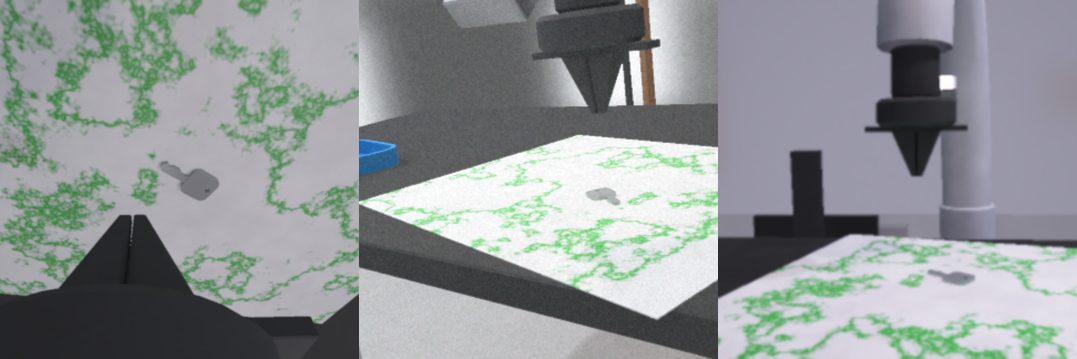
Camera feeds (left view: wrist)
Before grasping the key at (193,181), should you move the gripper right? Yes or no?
yes

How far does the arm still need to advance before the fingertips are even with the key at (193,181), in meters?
about 0.090 m

